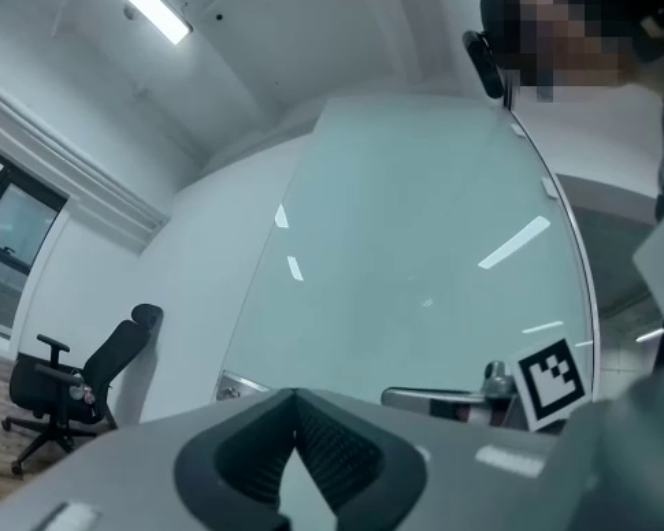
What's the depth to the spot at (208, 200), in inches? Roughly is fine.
~57 inches.
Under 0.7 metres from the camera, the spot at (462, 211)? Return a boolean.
True
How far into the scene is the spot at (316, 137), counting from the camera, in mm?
~795 millimetres.
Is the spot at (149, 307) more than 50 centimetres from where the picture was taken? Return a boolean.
True
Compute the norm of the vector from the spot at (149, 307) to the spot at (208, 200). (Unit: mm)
~937 millimetres.
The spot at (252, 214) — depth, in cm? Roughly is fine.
~109 centimetres.
